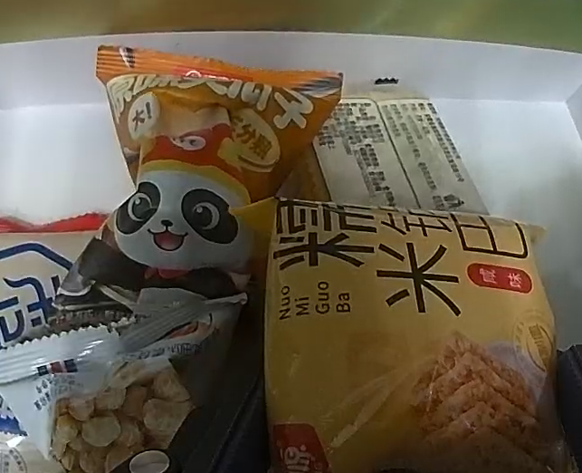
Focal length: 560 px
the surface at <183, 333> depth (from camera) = 12 centimetres.
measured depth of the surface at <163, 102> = 15 centimetres.
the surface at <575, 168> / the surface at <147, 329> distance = 19 centimetres.
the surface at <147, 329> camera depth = 12 centimetres.
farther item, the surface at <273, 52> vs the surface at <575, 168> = The surface at <575, 168>.
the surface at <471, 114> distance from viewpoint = 22 centimetres.
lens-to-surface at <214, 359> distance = 12 centimetres.
